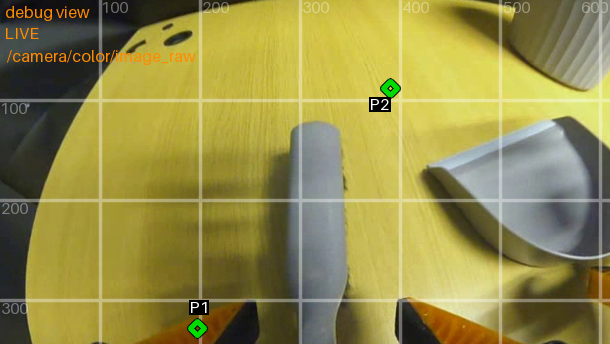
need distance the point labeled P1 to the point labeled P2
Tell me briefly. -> Estimated: 30.9 centimetres.
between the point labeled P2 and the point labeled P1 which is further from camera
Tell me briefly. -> The point labeled P2 lies farther out.
